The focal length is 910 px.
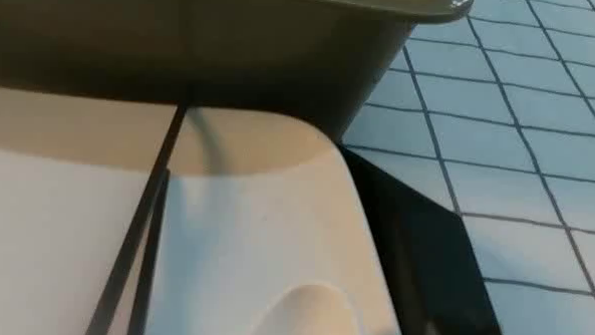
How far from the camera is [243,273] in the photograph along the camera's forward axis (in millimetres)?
331

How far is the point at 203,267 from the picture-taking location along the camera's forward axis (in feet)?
1.079

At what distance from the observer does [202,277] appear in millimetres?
325

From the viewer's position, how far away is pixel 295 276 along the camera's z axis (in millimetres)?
334

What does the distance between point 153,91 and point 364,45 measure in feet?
0.311

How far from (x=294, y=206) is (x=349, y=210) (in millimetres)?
23

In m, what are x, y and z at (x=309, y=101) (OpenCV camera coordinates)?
(0.005, -0.029, 0.398)

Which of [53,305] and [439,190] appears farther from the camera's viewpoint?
[439,190]

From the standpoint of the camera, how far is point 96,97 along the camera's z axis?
1.303 ft

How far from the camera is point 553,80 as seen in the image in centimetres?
52.3

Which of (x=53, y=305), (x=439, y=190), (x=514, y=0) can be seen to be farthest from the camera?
(x=514, y=0)

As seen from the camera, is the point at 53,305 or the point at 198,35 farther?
the point at 198,35

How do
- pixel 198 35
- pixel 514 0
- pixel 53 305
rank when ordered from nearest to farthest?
1. pixel 53 305
2. pixel 198 35
3. pixel 514 0

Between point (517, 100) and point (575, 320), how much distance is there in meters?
0.164

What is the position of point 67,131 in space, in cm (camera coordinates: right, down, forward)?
(-9.3, -1.4, 36.4)

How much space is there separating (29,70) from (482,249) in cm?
20.7

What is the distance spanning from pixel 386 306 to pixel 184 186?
9.6 centimetres

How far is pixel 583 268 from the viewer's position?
1.284 feet

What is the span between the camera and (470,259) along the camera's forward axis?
13.10 inches

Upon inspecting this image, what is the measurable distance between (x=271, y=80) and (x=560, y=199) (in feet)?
0.485

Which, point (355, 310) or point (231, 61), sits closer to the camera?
point (355, 310)

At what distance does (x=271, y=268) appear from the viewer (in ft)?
1.099

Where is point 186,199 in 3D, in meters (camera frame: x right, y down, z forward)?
(-0.044, 0.012, 0.355)
